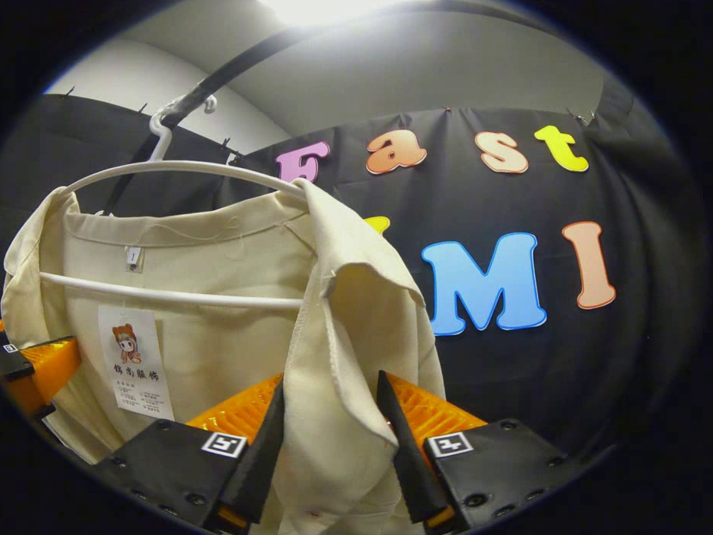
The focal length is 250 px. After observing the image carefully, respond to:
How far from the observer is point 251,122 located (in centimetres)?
204.2

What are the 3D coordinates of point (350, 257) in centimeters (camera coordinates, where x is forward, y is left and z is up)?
(9.9, 0.2, 0.5)

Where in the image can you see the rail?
(242, 58)

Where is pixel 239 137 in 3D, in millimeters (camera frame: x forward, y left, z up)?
(1958, 1158, 1513)

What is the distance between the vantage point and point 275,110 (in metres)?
2.136

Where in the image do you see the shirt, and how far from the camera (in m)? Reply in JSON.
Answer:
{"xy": [212, 342], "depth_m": 0.126}

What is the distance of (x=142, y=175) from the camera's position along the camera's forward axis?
66.1 cm

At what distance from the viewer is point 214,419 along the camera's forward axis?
0.071m

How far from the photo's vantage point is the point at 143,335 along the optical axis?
10.3cm

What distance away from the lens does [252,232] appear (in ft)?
0.461

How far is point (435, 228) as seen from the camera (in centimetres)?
69.5

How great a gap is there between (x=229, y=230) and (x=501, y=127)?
1.039 m

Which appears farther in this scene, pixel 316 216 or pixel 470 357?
pixel 470 357

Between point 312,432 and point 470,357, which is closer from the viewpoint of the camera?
point 312,432

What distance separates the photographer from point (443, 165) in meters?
0.731

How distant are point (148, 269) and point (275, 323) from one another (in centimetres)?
9.5

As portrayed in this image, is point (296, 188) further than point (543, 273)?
No

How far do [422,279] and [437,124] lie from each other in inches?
27.42

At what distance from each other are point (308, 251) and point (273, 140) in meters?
2.944
